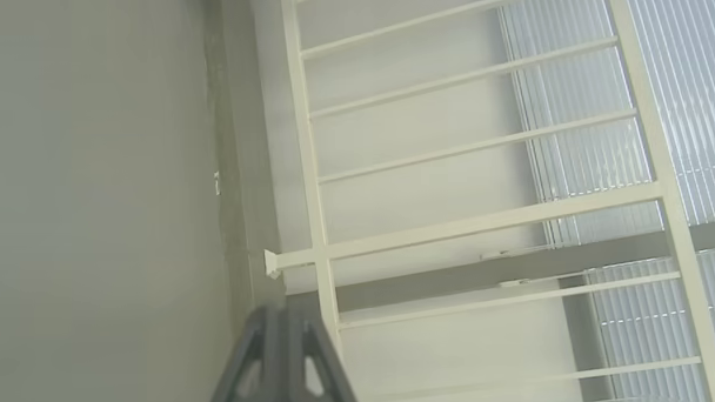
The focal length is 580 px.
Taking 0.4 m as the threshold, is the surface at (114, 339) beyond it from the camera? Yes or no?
yes

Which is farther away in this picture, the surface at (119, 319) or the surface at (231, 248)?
the surface at (231, 248)

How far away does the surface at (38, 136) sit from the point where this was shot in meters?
0.778 m

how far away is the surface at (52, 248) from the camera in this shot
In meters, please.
0.749 m

